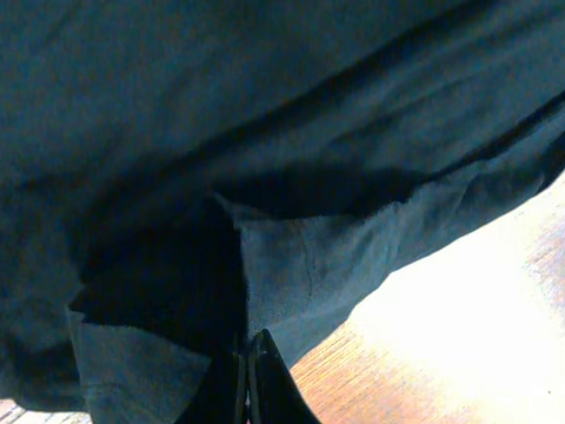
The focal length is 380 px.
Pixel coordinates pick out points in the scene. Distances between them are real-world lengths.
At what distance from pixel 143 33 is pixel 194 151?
5.0 cm

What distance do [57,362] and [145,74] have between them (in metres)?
0.127

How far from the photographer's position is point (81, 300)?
0.150 meters

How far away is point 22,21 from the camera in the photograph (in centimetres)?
12.8

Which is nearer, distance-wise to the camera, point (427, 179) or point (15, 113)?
point (15, 113)

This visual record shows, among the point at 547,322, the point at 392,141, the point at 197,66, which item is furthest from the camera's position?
the point at 547,322

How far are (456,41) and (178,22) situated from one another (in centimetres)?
13.8

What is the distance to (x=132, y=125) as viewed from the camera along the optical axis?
0.150 meters

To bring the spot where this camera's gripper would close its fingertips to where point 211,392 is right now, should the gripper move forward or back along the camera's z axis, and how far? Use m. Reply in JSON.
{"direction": "back", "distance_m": 0.032}

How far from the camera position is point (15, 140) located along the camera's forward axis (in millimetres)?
135

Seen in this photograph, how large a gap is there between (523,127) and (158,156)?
208 mm

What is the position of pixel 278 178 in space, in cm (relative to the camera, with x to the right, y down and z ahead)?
(-0.2, -1.6, 18.0)

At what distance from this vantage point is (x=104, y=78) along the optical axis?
14.2 centimetres

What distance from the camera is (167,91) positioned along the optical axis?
152 millimetres

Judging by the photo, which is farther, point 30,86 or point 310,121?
point 310,121

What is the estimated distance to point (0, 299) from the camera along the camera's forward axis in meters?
0.144

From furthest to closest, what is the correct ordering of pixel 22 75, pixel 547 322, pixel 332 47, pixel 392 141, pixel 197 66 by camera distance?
1. pixel 547 322
2. pixel 392 141
3. pixel 332 47
4. pixel 197 66
5. pixel 22 75

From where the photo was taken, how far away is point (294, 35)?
0.168m

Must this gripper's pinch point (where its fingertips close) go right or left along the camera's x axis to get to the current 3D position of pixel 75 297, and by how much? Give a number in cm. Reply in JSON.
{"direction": "left", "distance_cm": 7.7}

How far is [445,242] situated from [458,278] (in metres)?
0.032

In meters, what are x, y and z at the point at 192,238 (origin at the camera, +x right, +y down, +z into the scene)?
(-0.039, 0.012, 0.164)

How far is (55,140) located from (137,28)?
5.3cm

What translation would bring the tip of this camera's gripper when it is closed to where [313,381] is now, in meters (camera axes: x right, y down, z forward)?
(0.026, 0.062, 0.124)

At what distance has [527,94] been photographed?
0.749 ft

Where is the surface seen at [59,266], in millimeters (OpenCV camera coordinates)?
(-92, 23, 150)

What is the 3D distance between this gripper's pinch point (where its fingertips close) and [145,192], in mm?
90

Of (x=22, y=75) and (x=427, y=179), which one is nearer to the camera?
(x=22, y=75)
